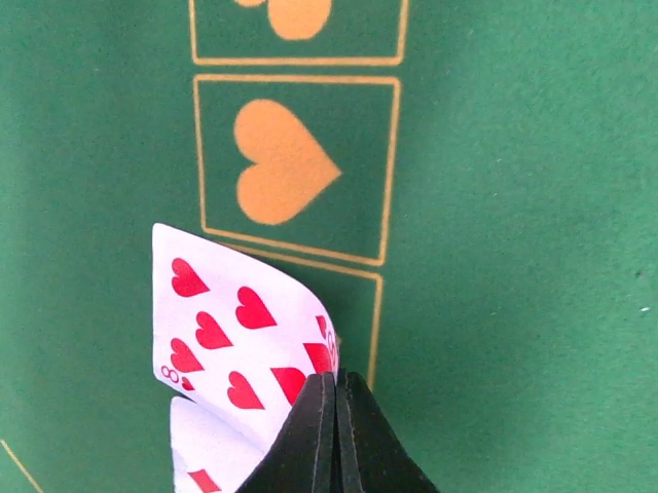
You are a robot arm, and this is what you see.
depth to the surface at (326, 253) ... 4 inches
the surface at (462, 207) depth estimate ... 3 inches
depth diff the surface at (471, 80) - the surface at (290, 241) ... -1 inch
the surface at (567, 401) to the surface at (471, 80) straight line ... 3 inches
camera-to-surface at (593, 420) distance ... 4 inches
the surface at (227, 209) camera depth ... 4 inches
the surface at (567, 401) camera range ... 4 inches
